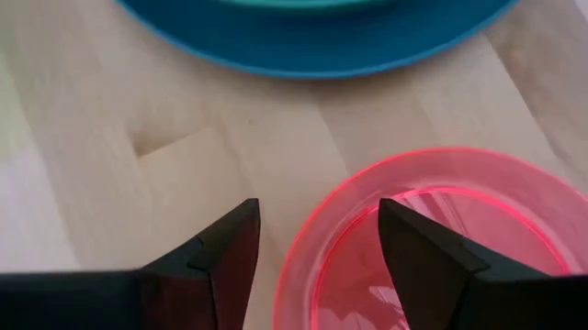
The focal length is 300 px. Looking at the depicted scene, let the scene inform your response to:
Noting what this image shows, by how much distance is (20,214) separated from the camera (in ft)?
0.521

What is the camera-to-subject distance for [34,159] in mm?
161

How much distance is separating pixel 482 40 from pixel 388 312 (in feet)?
0.469

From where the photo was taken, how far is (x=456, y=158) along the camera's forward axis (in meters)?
0.146

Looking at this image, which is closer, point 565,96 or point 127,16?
point 565,96

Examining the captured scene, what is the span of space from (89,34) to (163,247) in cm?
12.7

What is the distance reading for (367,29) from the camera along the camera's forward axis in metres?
0.145

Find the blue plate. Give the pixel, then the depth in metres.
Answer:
(321, 41), 0.145 metres

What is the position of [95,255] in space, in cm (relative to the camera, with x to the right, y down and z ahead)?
(-10.3, 4.7, 15.3)

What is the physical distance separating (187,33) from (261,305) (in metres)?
0.138

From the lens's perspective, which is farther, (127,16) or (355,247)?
(127,16)

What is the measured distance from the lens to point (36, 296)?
3.5 centimetres

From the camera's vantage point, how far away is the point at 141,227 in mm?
153

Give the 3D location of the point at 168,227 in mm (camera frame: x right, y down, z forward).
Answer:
(-65, 32, 152)

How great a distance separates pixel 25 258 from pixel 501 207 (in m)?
0.243

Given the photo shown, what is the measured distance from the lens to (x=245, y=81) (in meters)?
0.158

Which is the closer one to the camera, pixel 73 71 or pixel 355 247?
pixel 355 247

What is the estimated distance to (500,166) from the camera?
0.144 meters
